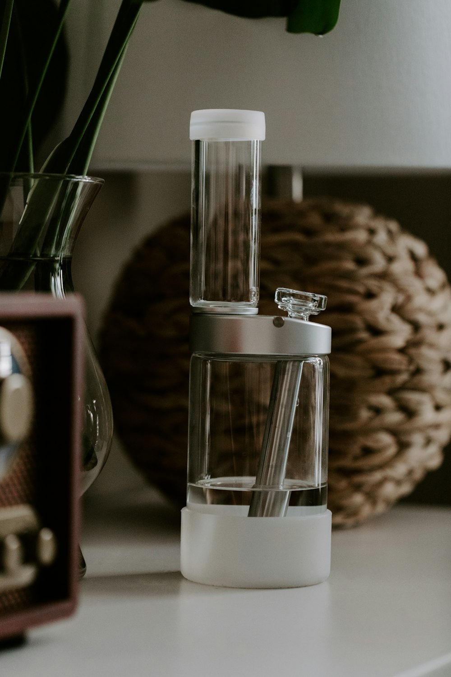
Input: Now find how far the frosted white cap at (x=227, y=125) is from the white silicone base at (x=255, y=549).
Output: 19.5 cm
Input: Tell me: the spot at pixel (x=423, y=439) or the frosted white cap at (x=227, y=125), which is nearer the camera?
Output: The frosted white cap at (x=227, y=125)
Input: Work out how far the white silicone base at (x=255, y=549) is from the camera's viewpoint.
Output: 61.4 cm
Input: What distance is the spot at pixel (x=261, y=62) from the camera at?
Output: 64.6 cm
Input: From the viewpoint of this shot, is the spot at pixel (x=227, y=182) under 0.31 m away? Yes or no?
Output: No
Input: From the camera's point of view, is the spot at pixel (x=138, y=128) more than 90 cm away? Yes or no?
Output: No
